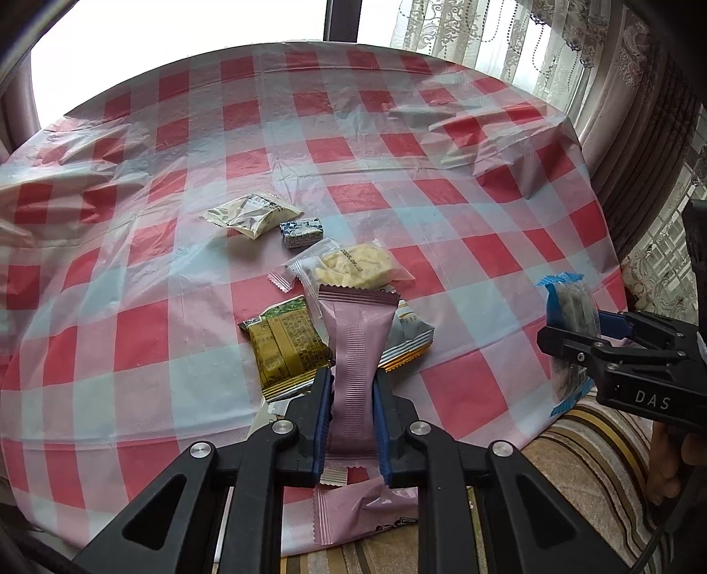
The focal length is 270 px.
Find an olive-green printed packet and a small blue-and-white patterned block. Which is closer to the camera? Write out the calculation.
Olive-green printed packet: at (287, 349), depth ≈ 15.7 cm
Small blue-and-white patterned block: at (302, 232), depth ≈ 22.0 cm
Compare the depths: 15.7 < 22.0
Closer to the camera: olive-green printed packet
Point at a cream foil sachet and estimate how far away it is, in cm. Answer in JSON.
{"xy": [248, 217], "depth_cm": 22.0}
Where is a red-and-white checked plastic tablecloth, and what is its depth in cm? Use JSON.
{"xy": [398, 146], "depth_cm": 34.4}
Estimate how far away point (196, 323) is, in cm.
18.1
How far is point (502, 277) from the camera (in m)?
0.24
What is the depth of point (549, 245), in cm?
28.3
